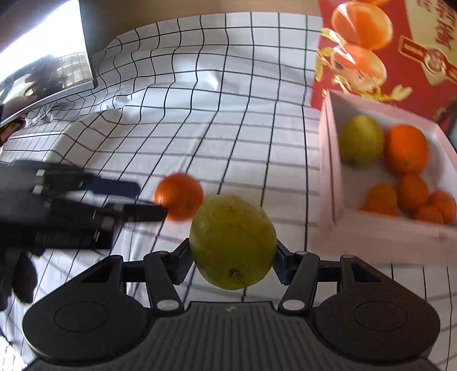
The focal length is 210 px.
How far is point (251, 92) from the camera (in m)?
0.32
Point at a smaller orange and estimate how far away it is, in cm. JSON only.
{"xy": [411, 188], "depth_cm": 16.9}
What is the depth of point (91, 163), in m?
0.29
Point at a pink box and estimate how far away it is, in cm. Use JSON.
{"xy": [378, 239], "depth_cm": 13.3}
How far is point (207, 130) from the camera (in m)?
0.30
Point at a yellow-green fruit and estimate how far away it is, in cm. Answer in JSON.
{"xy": [232, 236], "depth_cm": 10.0}
